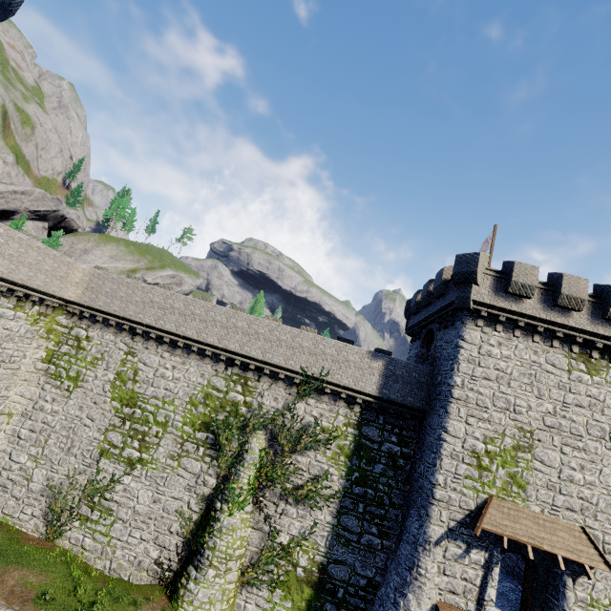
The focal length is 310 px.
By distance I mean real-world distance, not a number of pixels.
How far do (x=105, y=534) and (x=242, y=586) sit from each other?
848 centimetres

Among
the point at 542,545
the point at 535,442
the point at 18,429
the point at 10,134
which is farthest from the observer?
the point at 10,134

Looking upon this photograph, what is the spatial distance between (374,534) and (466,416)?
8518 mm

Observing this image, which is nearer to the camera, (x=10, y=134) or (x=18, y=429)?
(x=18, y=429)

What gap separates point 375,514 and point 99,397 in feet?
60.2

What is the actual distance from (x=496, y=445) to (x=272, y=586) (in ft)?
46.7

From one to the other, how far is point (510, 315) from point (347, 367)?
9.49 m

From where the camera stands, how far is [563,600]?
13.6m

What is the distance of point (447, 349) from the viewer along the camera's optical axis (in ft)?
58.7

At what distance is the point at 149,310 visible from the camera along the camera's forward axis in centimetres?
2042

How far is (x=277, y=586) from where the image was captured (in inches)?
657

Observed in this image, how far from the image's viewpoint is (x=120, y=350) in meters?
20.3

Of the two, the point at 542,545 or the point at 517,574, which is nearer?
the point at 542,545

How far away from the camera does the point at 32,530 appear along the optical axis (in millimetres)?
17859

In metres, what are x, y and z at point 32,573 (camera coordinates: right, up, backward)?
(-13.42, -13.19, -15.05)

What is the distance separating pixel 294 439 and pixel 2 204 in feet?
190

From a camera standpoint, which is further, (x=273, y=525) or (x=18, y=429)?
(x=18, y=429)

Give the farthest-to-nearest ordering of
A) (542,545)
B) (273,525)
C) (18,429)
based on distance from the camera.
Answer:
(18,429), (273,525), (542,545)

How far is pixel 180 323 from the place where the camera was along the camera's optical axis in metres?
20.1

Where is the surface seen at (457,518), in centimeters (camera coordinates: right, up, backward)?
(733, -1027, -1470)

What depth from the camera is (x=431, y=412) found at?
57.8ft

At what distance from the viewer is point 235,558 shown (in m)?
16.6

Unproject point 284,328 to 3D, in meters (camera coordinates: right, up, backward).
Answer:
(-1.39, -1.52, -19.81)
